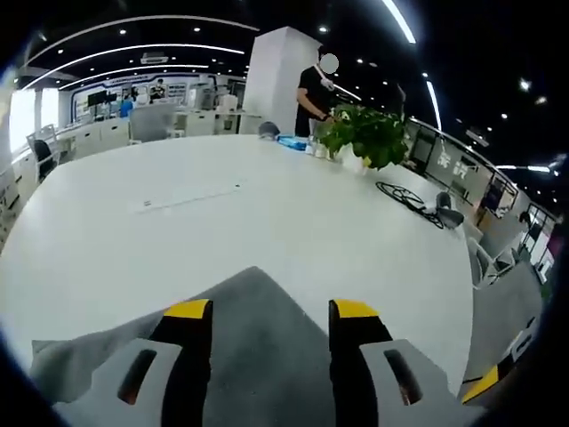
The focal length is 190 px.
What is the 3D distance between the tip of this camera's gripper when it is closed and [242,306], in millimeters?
83

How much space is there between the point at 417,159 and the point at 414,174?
4509 mm

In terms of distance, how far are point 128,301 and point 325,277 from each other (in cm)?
25.4

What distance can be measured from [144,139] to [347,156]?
2.087m

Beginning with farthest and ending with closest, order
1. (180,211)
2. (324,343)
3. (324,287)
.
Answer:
(180,211), (324,287), (324,343)

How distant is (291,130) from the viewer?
3.231m

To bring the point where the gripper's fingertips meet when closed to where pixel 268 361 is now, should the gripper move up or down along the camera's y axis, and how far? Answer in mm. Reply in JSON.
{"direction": "down", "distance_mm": 84}

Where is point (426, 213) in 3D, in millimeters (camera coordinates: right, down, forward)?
(534, -10, 521)

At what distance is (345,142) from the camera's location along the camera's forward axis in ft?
2.091

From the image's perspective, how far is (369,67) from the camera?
3.078 meters

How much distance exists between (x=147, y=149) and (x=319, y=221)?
69.5 cm

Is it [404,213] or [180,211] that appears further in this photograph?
[404,213]

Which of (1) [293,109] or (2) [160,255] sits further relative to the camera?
(1) [293,109]

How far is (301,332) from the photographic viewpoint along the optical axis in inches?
6.62

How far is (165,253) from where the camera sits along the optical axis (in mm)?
222

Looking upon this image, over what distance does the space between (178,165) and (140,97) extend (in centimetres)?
319.4

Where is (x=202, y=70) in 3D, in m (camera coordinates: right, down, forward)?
(-2.602, -4.989, 4.633)

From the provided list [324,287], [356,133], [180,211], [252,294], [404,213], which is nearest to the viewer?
[252,294]

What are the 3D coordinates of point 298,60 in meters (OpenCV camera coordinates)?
(0.376, -2.859, 2.582)

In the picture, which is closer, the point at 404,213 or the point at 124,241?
the point at 124,241

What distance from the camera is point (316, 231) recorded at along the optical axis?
330mm

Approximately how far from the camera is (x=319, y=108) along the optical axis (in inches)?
51.36

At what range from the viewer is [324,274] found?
247mm

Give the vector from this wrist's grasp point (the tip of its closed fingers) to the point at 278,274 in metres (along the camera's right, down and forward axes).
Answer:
(0.004, 0.025, 0.110)

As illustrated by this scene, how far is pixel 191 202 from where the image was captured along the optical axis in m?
0.335

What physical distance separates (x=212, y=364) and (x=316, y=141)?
839mm

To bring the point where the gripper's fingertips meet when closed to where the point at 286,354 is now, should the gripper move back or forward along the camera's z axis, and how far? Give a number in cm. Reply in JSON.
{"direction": "forward", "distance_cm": 2.0}
